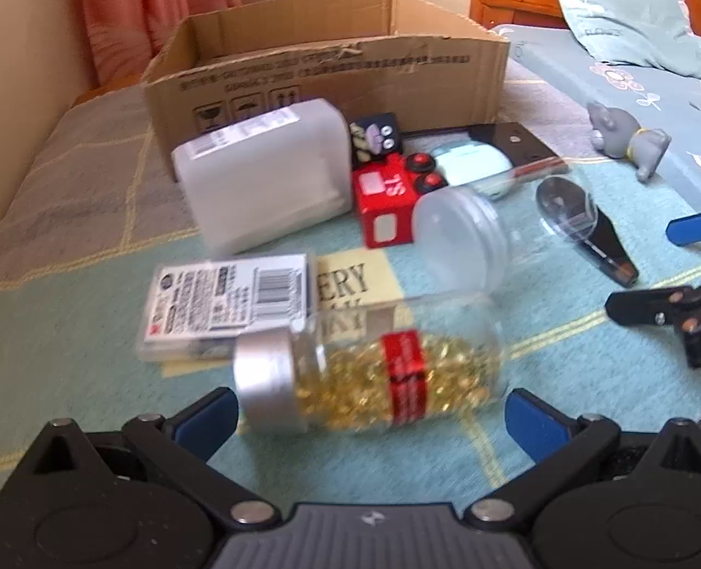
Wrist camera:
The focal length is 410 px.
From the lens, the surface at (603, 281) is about 19.8 centimeters away.
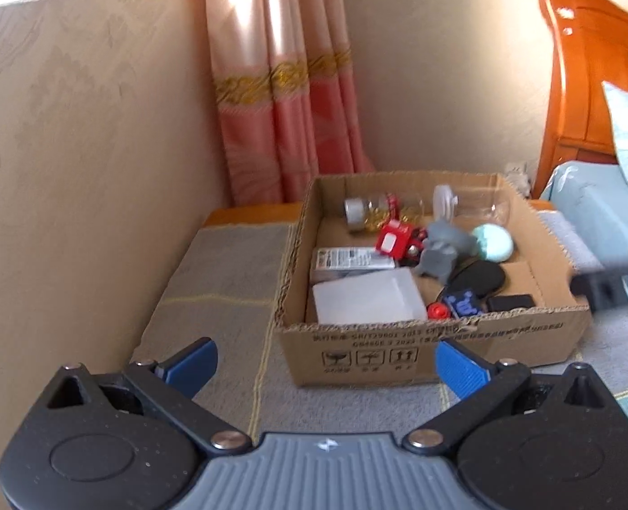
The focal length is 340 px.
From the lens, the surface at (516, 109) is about 94.1 centimeters away.
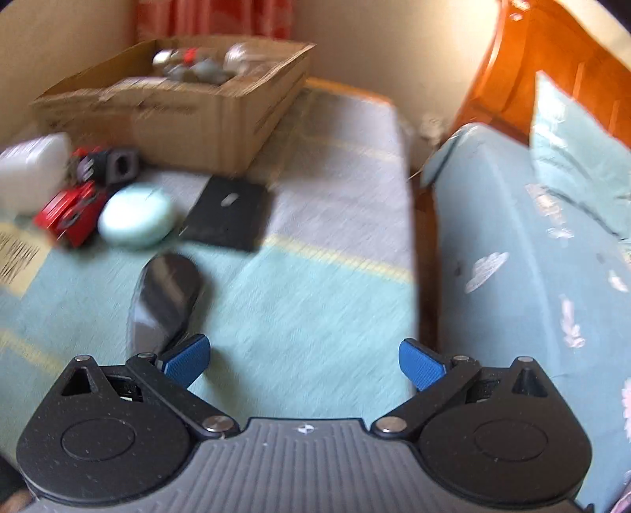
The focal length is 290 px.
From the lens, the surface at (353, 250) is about 20.6 centimeters away.
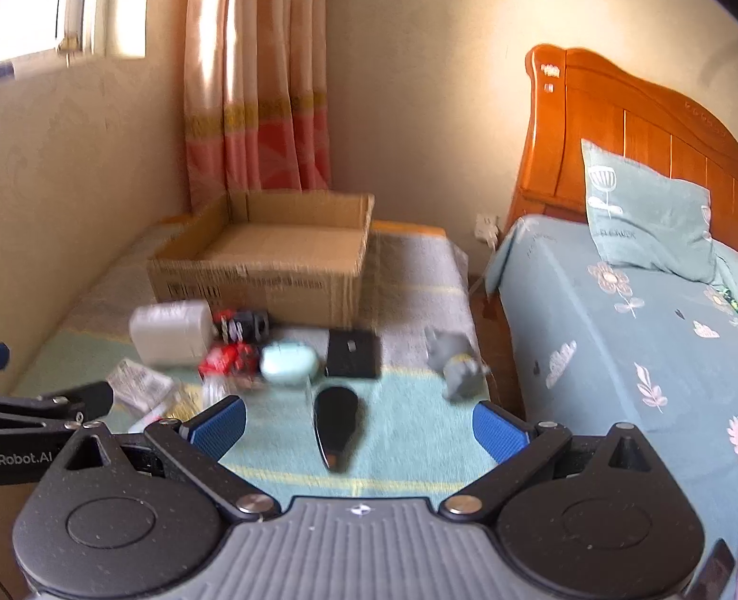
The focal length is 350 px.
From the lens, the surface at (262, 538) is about 4.5 centimeters away.
